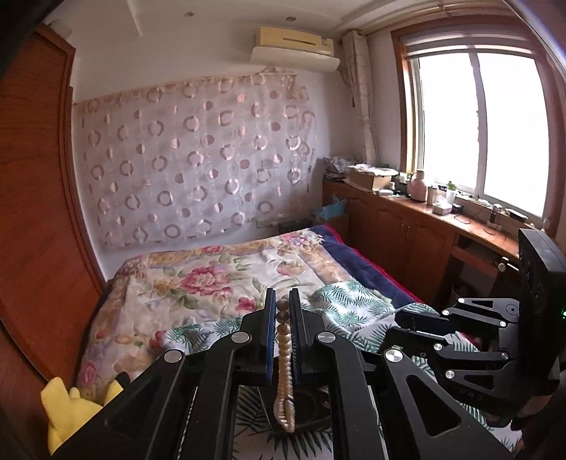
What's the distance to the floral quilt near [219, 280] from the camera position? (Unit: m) 1.076 meters
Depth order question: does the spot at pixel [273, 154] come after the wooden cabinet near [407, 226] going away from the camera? yes
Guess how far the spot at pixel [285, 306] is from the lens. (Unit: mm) 121 millimeters
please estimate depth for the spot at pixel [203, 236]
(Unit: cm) 201.5 centimeters
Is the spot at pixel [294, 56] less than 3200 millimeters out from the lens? yes
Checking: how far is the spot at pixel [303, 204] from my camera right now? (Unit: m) 2.254 meters
